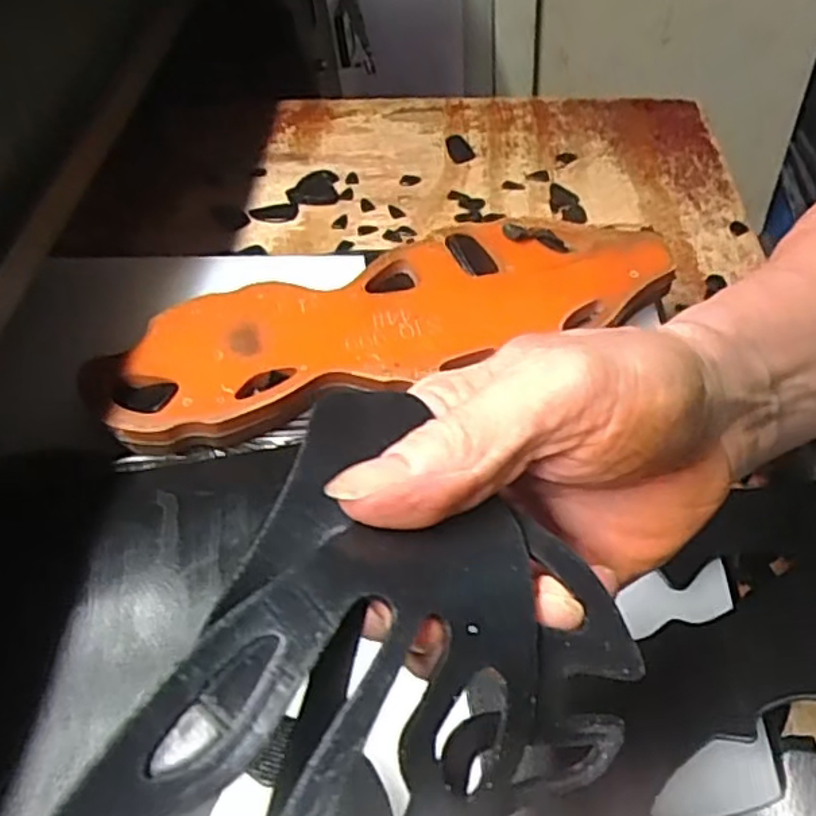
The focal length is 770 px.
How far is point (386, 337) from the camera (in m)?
0.423
